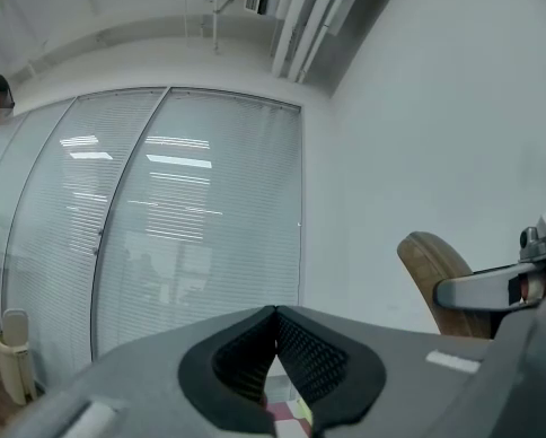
For this image, determine the depth of pixel (272, 115).
Answer:
Depth: 117.9 centimeters.
How far from the camera would you say pixel (157, 318) is?
Answer:
Estimated at 64.6 centimeters.
closer to camera: pixel (187, 158) or pixel (377, 316)?
Answer:
pixel (377, 316)
Need depth of pixel (176, 286) from the camera.
Answer:
It's 71.7 centimeters away.
i need the depth for pixel (193, 131)
Answer:
Looks like 100.0 centimeters.
Compute the depth of pixel (254, 231) in camera coordinates.
Answer:
Around 87.7 centimeters.
What is the direct line distance between pixel (187, 158) and pixel (377, 316)?
Answer:
Roughly 128.0 centimeters in a straight line.
